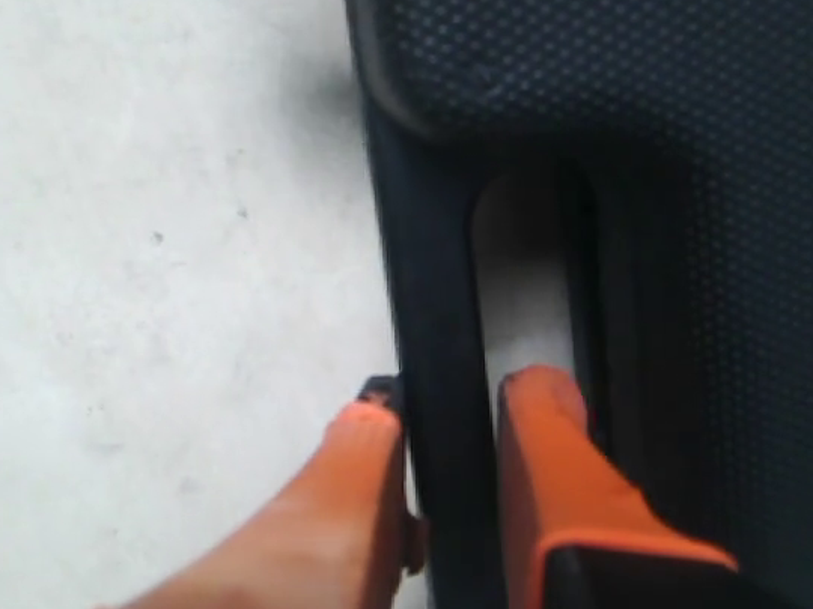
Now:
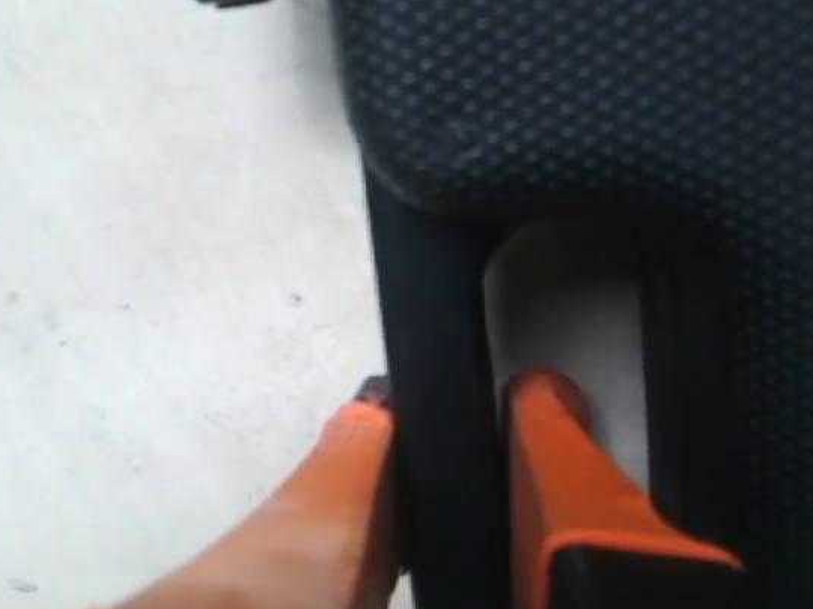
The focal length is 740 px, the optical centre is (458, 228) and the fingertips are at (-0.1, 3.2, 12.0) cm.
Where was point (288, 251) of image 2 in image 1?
[156, 195]
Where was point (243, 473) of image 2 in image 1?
[88, 390]
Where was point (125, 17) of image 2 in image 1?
out of view
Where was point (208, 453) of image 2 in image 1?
[56, 370]
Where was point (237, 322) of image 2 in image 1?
[99, 253]
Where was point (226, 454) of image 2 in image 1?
[73, 372]
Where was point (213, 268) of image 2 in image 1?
[83, 202]
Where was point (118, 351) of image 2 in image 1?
out of view
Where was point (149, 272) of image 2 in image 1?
[21, 199]
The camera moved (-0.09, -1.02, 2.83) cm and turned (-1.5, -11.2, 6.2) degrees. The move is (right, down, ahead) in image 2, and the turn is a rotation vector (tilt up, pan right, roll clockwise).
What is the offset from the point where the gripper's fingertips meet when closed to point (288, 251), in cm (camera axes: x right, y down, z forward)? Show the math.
Same point in image 1: (156, 195)
Lens distortion: small
Without the rotation = (156, 195) rotated by (1.5, 11.2, -6.2) degrees = (311, 201)
Shift in y = 201 - 251 = -50 px
Pixels from centre = 201 - 228 = -27 px
Depth = (focal length * move down - pixels from centre * move ahead) / shift = (740 * (-1.02) - (-27) * 2.83) / (-50) = (-754.8 - (-76.41)) / (-50) = -678.39 / (-50) = 13.6 cm
Right of the camera = (x - centre x) * depth / focal length = (288 - 458) * 13.6 / 740 = -3.1 cm
Down from the camera = (y - centre y) * depth / focal length = (251 - 228) * 13.6 / 740 = 0.4 cm
From the fingertips = (right, down, depth) - fingertips = (-3.1, 0.4, 13.6) - (-0.1, 3.2, 12.0) = (-3.0, -2.8, 1.6) cm
Between the fingers? no
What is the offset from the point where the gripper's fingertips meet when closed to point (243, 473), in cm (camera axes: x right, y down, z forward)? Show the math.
Same point in image 1: (88, 390)
Lens distortion: small
Without the rotation = (88, 390) rotated by (1.5, 11.2, -6.2) degrees = (273, 388)
Shift in y = 388 - 473 = -85 px
Pixels from centre = 388 - 228 = 160 px
Depth = (focal length * move down - pixels from centre * move ahead) / shift = (740 * (-1.02) - 160 * 2.83) / (-85) = (-754.8 - 452.8) / (-85) = -1207.6 / (-85) = 14.2 cm
Right of the camera = (x - centre x) * depth / focal length = (243 - 458) * 14.2 / 740 = -4.1 cm
Down from the camera = (y - centre y) * depth / focal length = (473 - 228) * 14.2 / 740 = 4.7 cm
From the fingertips = (right, down, depth) - fingertips = (-4.1, 4.7, 14.2) - (-0.1, 3.2, 12.0) = (-4.0, 1.5, 2.2) cm
Between the fingers? no
